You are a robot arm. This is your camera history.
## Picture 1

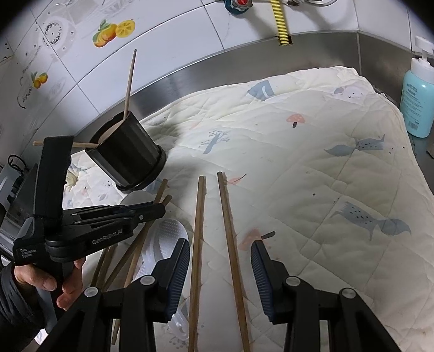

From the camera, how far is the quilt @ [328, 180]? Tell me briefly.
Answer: 19.0 cm, roughly.
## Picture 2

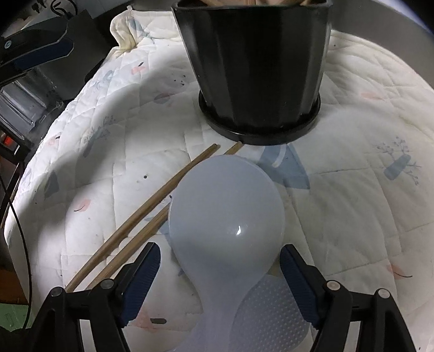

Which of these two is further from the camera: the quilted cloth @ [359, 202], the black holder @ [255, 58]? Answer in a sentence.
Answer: The quilted cloth is the more distant one.
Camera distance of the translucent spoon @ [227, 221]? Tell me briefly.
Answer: Roughly 11.3 cm.
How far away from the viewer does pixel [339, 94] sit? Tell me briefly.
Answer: 16.1 cm, roughly.
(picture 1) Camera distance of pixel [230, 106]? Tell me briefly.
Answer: Close to 35.1 cm.
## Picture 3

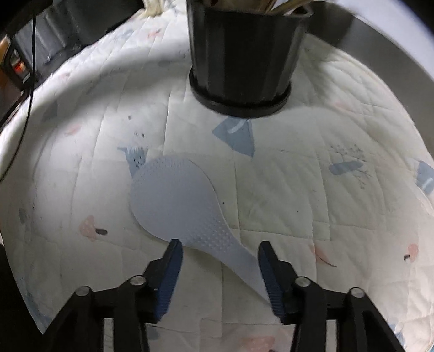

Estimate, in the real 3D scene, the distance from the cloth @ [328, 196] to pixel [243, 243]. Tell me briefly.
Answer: roughly 8.8 cm
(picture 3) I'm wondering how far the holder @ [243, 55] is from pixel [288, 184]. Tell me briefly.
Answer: approx 11.2 cm
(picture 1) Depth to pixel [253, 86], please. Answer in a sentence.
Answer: I'd say 33.5 cm.
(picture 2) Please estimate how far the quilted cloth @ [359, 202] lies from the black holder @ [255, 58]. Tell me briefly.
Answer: Just about 12.2 cm.
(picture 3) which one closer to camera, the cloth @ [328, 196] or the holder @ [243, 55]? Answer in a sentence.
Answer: That's the holder.
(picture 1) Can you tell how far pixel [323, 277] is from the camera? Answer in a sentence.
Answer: Pixel [323, 277] sits about 13.0 cm away.
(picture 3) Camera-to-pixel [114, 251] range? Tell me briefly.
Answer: Somewhere near 13.5 cm.
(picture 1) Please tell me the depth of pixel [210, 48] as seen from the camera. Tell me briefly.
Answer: Estimated at 32.6 cm.
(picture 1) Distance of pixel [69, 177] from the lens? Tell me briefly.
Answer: 45.5 cm or so.
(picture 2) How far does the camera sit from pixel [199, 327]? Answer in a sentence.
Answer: It's about 10.1 cm away.
